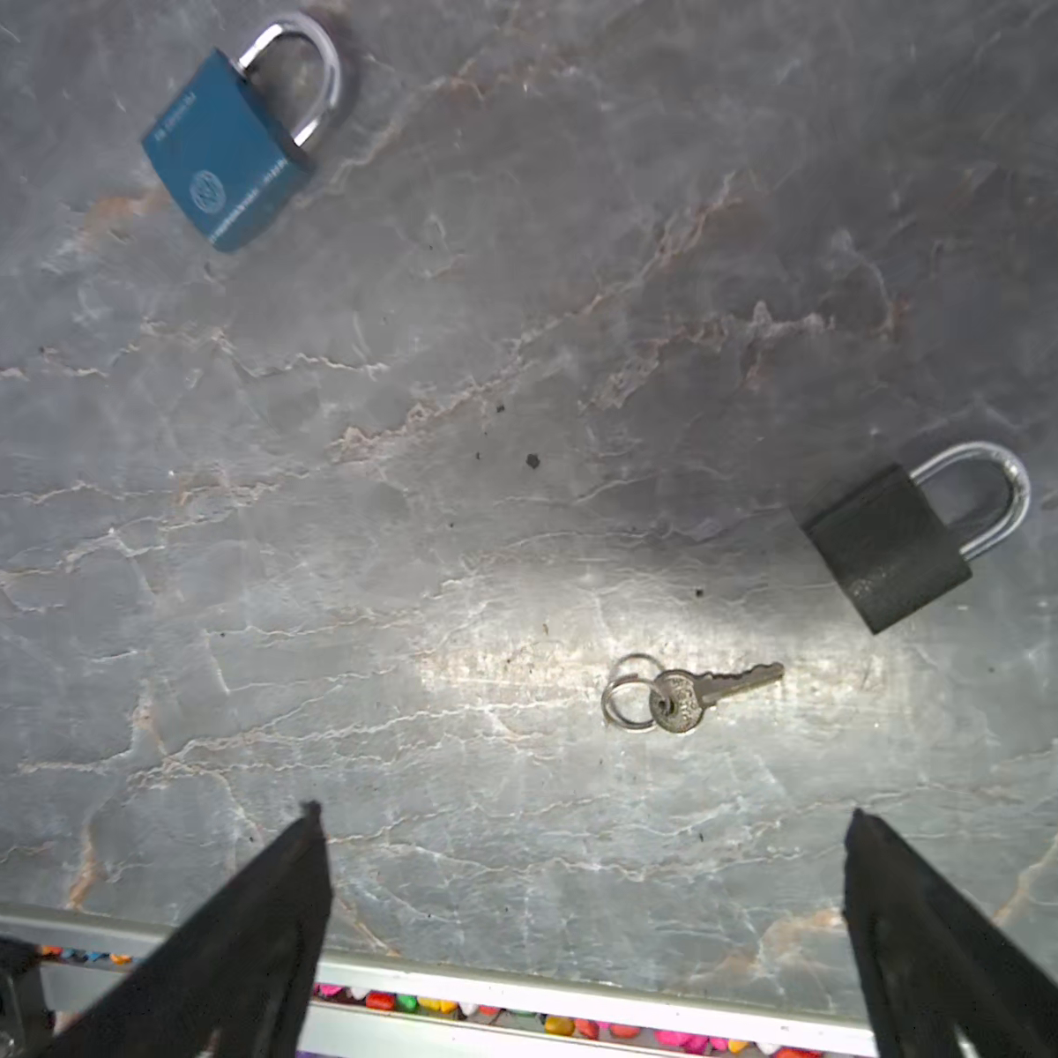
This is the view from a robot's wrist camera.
Which side of the image would the dark padlock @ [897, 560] move toward on its way to the small key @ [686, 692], the left or the right?
Answer: left
Is a gripper opening of 8 centimetres too small to fit around the dark padlock?
Answer: nope
